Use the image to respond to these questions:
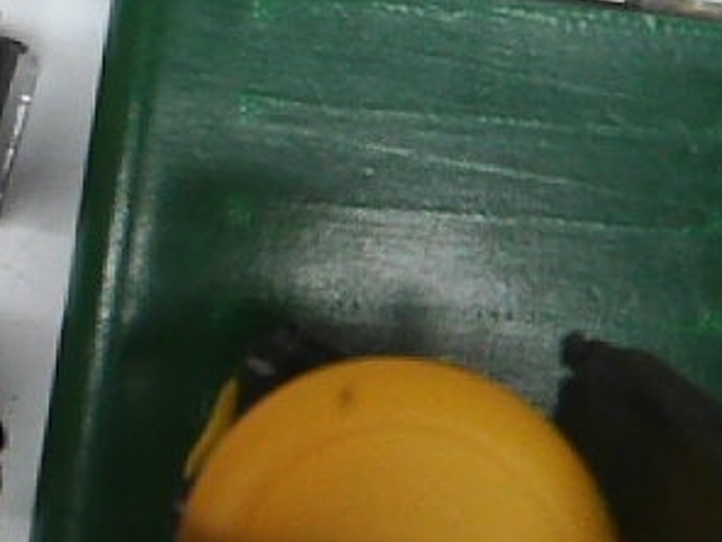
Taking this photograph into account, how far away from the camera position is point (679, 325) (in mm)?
185

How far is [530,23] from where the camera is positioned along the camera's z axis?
7.11 inches

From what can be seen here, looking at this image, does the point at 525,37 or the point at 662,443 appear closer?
the point at 662,443

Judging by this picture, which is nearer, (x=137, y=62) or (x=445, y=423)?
(x=445, y=423)

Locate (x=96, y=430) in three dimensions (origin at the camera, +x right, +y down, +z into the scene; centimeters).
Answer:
(-3.9, 2.3, 17.5)

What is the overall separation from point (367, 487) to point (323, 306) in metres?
0.077

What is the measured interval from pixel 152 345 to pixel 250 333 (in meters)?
0.014

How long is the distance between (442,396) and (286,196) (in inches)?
3.06

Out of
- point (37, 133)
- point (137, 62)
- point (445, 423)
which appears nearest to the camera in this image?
point (445, 423)

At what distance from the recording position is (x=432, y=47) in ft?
0.589

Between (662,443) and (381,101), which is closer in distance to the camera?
(662,443)

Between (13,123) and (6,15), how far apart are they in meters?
0.026

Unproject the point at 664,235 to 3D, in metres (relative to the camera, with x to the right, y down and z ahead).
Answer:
(0.045, -0.006, 0.184)

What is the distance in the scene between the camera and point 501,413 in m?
0.106

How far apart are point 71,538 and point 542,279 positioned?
0.079m

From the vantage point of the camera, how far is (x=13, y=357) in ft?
0.788

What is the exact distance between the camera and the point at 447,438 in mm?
104

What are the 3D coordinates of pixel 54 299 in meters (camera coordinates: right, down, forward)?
(-0.062, 0.006, 0.241)

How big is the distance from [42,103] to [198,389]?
92 mm

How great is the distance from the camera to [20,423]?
0.789 ft

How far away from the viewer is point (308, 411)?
0.344ft

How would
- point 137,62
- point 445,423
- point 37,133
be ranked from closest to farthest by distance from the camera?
point 445,423, point 137,62, point 37,133

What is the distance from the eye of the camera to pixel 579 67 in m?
0.182
